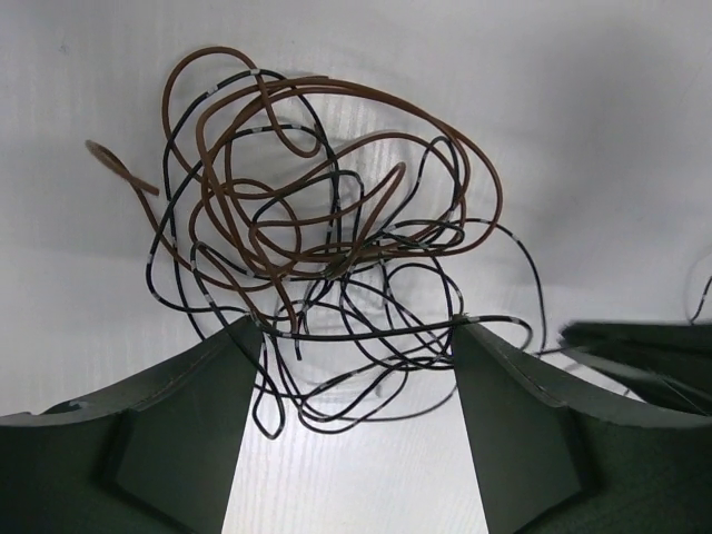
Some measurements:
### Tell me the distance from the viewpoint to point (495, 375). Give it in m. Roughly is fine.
0.10 m, roughly.

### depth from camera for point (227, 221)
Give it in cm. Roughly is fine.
It's roughly 15 cm from the lens.

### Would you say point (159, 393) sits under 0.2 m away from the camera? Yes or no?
yes

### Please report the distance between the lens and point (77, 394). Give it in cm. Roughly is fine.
I'd estimate 16 cm.

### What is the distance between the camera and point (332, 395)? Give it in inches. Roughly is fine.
The camera is 7 in from point (332, 395).

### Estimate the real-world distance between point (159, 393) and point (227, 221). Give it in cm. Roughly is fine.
I'd say 8 cm.

